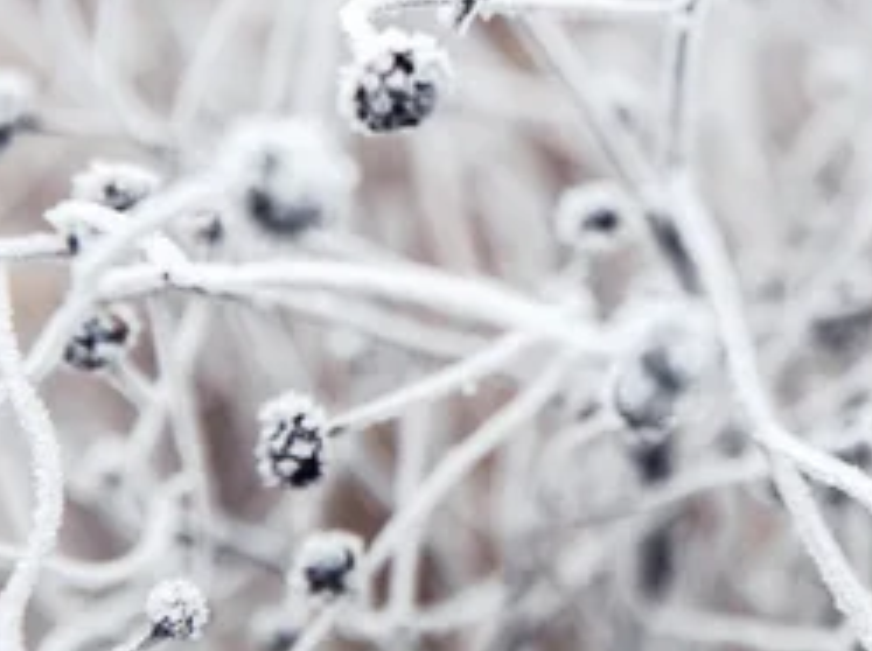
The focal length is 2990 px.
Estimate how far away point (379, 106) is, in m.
0.236
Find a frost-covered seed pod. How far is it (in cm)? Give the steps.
Pixel: (285, 176)
Opposite edges: (222, 145), (344, 208)
Size in the image = √((344 − 222)² + (208 − 145)²) = 137 px
True size ≈ 1.0 cm
Depth = focal length × true size / size in the image = 2990 × 1.0 / 137 = 21.8 cm
